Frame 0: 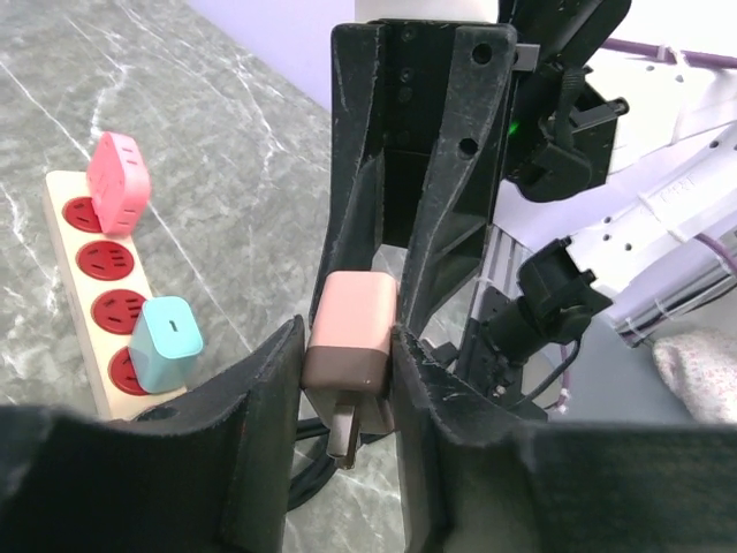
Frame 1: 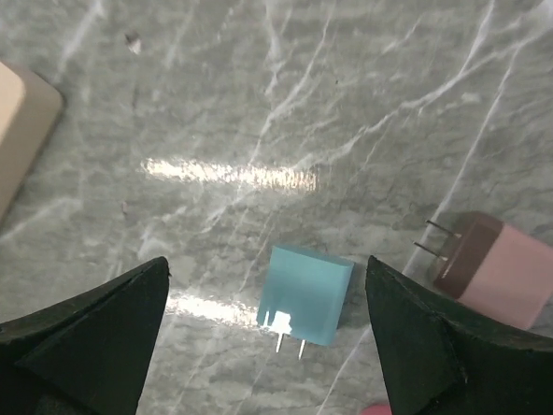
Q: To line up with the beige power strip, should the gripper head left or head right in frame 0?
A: Left.
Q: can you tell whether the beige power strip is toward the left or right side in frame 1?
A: Left.
